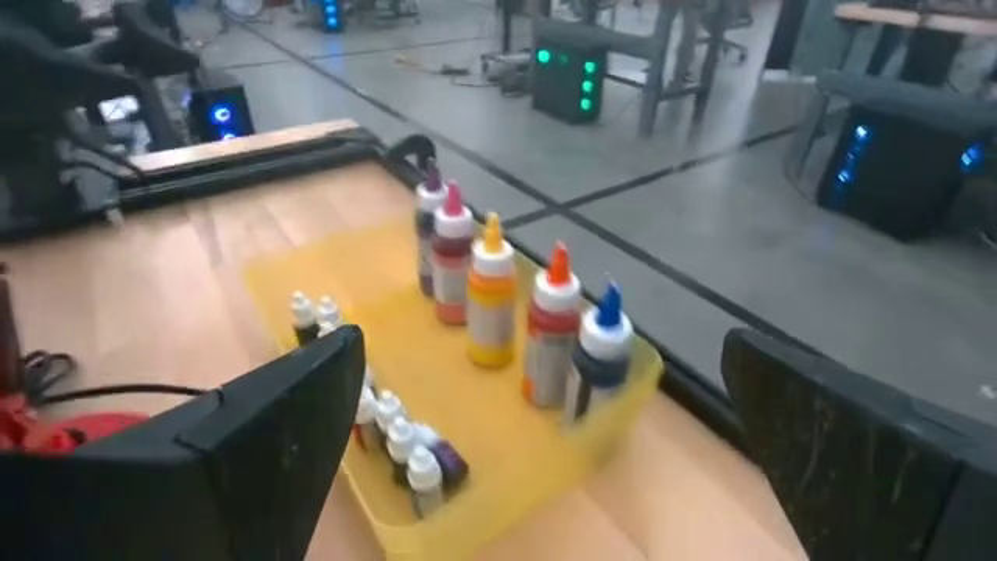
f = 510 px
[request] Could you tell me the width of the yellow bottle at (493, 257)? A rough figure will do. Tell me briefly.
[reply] Maybe 3 centimeters.
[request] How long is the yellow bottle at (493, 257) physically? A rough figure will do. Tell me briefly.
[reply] 11 centimeters.
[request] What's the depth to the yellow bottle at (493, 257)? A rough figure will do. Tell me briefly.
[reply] 33 centimeters, roughly.
